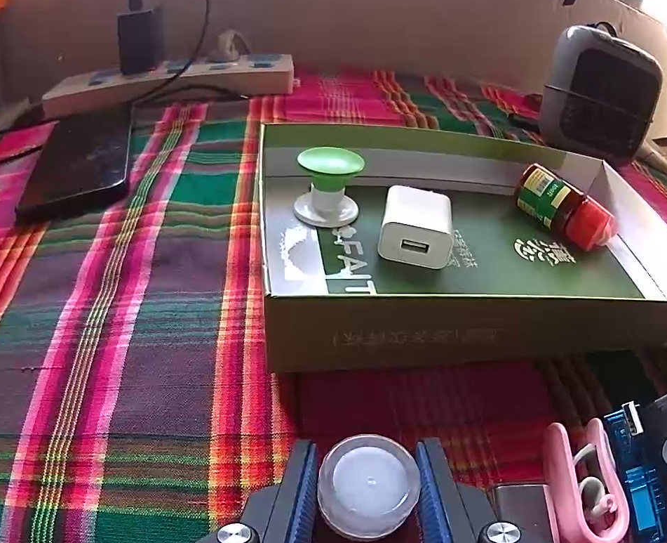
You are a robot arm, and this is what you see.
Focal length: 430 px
Operator: depth of the point at (654, 344)
(A) 176 mm (B) 106 mm
Robot: A
Operator: depth of the point at (241, 90)
(A) 381 mm (B) 186 mm
Robot: A
Operator: Estimate the camera's range to the point at (330, 494).
(A) 104 mm (B) 447 mm (C) 216 mm
Robot: A
Operator: In this image, which is closer: the point at (186, 351) or the point at (252, 428)?
(A) the point at (252, 428) (B) the point at (186, 351)
Robot: A
Operator: Say which is nearer to the lens: the point at (205, 542) or the point at (167, 8).
(A) the point at (167, 8) (B) the point at (205, 542)
Robot: B
Operator: I'm wondering how far the point at (186, 351) is from the point at (330, 494).
(A) 80 mm (B) 317 mm (C) 630 mm (D) 159 mm
Robot: A
